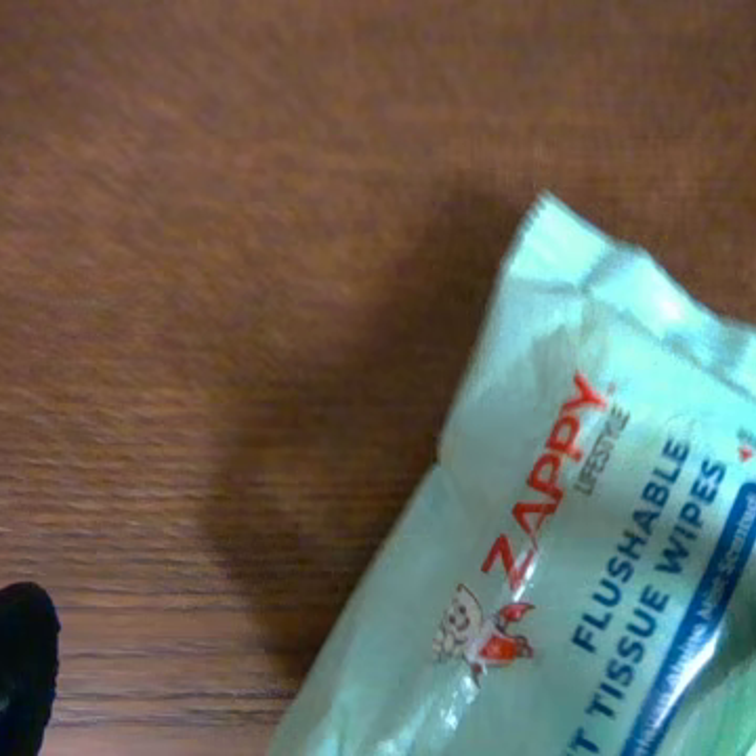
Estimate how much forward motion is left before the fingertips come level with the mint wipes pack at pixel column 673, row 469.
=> The mint wipes pack at pixel column 673, row 469: 1.4 cm.
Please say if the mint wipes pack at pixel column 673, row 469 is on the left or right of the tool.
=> Going by the photo, right.
